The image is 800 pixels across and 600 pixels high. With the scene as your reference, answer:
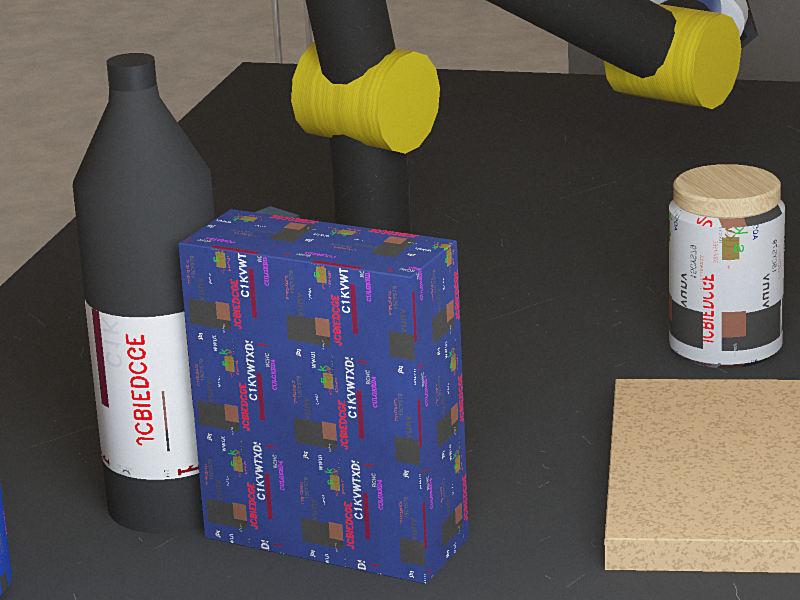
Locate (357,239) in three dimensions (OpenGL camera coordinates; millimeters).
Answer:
(-26, 37, -1432)

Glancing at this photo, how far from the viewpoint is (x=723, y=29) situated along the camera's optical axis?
189.8cm

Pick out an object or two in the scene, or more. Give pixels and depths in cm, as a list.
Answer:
- bottle [141, 298]: 146.6 cm
- box [328, 391]: 143.1 cm

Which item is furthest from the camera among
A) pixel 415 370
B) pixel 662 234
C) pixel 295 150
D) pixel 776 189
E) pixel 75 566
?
pixel 295 150

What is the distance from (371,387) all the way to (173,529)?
200 millimetres

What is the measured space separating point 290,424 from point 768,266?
1.404ft

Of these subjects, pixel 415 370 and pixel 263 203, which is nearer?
pixel 415 370

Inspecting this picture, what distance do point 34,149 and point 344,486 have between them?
9.375 ft

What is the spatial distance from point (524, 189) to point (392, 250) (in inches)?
27.47

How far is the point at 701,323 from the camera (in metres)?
1.712

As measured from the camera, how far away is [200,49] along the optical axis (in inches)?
186.85

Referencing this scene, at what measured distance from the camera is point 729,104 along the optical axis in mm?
2290

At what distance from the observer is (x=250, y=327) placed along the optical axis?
4.725 ft

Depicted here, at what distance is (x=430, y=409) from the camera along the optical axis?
56.02 inches

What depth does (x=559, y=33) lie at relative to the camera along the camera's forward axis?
1.844m

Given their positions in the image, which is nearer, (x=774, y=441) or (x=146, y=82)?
(x=146, y=82)

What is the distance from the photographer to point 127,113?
1.446 m

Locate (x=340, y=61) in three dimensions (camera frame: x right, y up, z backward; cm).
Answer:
(-4.5, 17.9, -175.0)
